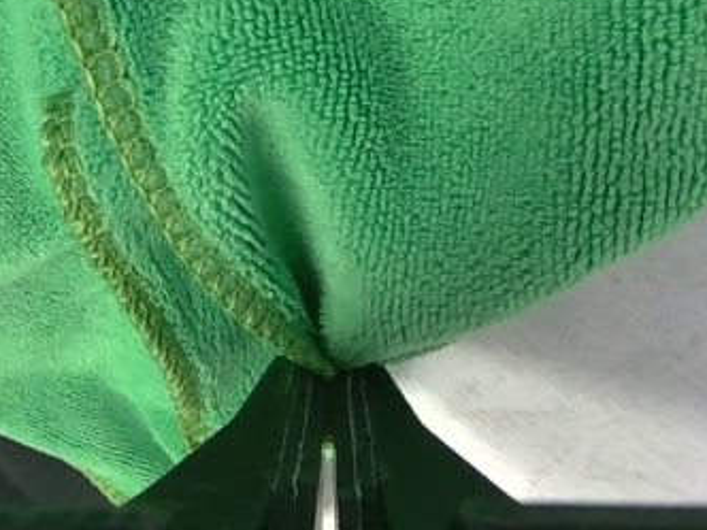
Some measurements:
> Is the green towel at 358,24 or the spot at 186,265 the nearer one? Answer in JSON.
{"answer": "green towel at 358,24"}
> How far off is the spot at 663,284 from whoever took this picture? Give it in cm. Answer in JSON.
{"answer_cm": 12.5}
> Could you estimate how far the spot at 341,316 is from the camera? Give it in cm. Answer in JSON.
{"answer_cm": 12.3}
